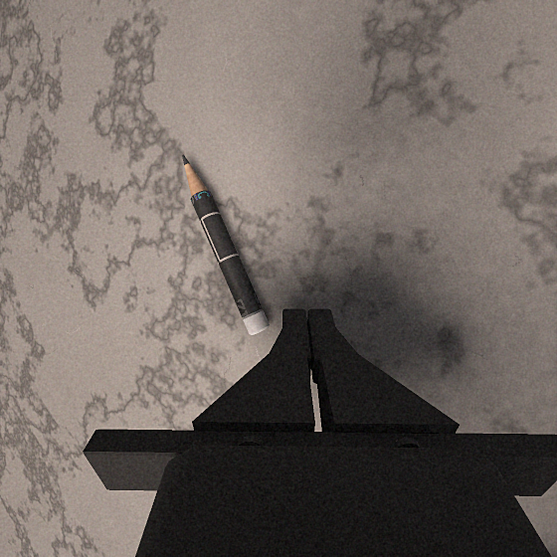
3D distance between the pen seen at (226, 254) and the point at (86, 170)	11.3 cm
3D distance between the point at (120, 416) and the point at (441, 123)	22.6 cm
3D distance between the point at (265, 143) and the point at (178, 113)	5.2 cm
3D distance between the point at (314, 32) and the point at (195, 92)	6.0 cm
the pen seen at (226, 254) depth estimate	12.6 cm
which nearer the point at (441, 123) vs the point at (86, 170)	The point at (441, 123)
